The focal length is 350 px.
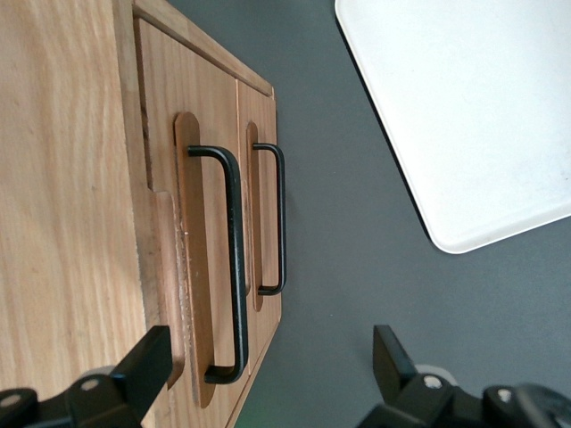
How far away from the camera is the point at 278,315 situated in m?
0.515

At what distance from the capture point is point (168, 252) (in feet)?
0.676

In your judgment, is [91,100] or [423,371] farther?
[91,100]

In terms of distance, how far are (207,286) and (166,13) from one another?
0.178 m

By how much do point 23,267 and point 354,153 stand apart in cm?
38.2

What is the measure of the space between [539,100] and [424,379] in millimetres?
454

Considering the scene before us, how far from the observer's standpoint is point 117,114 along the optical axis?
6.49 inches

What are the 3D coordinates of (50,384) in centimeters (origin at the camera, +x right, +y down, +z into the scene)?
(-14.8, 10.6, 21.0)

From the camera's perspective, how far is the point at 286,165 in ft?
1.614

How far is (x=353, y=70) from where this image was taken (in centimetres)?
44.9

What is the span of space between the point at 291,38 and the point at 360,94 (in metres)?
0.120

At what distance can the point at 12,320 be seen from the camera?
0.212m

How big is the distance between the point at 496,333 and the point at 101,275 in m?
0.509

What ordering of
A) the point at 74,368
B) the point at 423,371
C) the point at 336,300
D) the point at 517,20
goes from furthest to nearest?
1. the point at 336,300
2. the point at 517,20
3. the point at 74,368
4. the point at 423,371

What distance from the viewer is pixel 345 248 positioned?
498 millimetres

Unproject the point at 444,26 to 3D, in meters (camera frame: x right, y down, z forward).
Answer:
(0.190, -0.231, 0.418)

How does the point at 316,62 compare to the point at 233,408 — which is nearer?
the point at 233,408

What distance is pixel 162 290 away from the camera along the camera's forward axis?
199mm

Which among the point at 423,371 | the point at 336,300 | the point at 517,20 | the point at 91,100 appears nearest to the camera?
the point at 423,371

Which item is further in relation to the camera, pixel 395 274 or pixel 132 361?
pixel 395 274

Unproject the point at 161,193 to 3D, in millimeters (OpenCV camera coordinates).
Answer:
(-74, -12, 197)

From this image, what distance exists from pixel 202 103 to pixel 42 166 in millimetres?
108

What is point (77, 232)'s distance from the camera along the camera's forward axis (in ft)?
0.607
